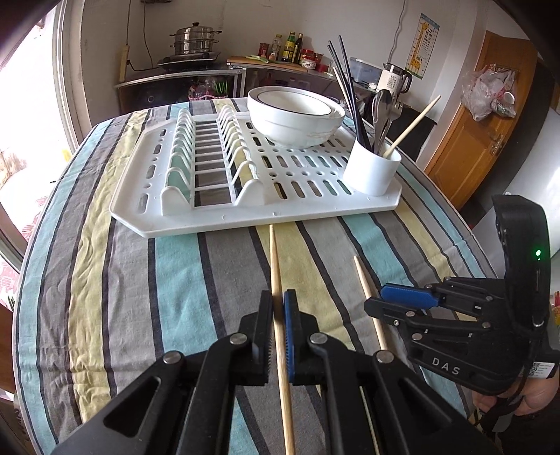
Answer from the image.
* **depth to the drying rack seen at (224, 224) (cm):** 19.6
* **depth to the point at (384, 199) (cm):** 26.7
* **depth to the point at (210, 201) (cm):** 22.2
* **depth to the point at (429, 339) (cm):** 9.6
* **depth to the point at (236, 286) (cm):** 17.4
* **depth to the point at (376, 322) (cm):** 17.0
